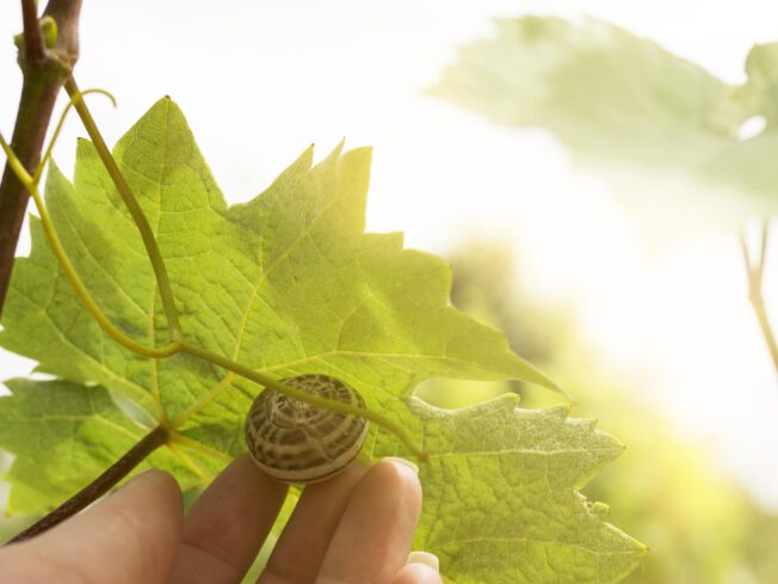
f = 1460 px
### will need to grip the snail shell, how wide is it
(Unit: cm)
2.6 cm

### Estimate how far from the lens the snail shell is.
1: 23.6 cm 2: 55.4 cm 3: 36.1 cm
3

